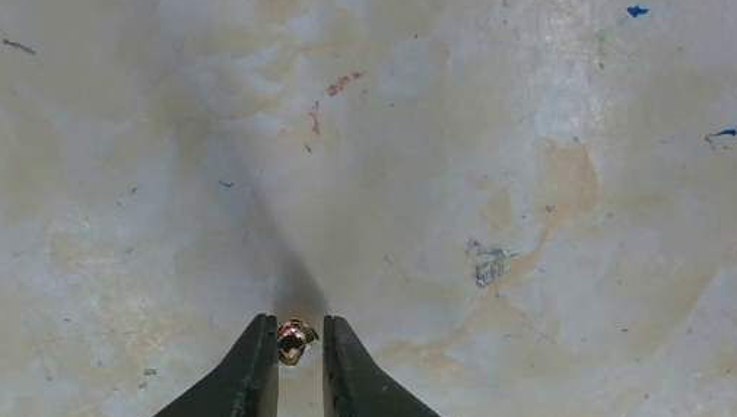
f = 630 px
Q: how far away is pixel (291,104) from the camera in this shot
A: Roughly 0.141 metres
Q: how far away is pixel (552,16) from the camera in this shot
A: Roughly 0.139 metres
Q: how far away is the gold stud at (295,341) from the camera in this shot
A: Roughly 0.155 metres
